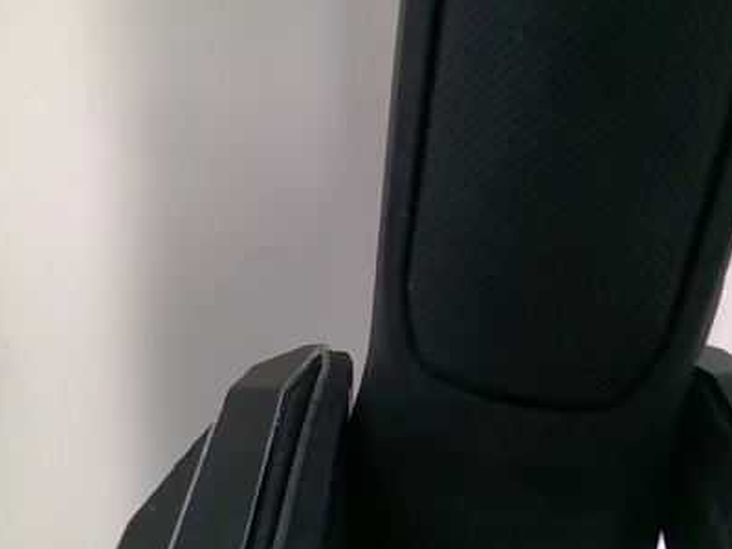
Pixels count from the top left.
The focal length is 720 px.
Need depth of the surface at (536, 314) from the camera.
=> I'd estimate 6.3 centimetres.
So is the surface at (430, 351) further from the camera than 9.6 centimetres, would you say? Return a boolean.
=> False
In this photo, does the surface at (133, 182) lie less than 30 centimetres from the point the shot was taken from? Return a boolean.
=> True
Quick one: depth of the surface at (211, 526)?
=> Roughly 6.1 centimetres from the viewpoint.
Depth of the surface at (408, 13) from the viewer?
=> That's 6.2 centimetres.
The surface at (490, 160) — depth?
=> The depth is 6.0 centimetres.
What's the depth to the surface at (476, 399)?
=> Close to 6.7 centimetres.
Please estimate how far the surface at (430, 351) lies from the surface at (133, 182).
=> About 10.1 centimetres, straight-line.
